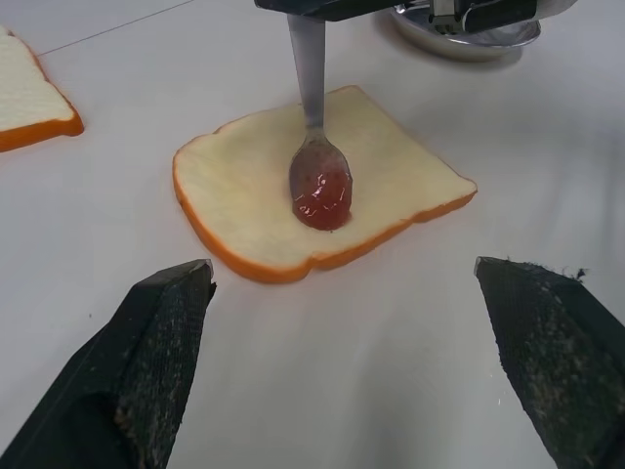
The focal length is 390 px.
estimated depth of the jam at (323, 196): 16.8 centimeters.
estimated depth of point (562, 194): 22.4 centimeters.
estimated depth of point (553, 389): 6.9 centimeters.
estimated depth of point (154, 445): 6.4 centimeters.
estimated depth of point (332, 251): 16.9 centimeters.
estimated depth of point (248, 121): 21.8 centimeters.
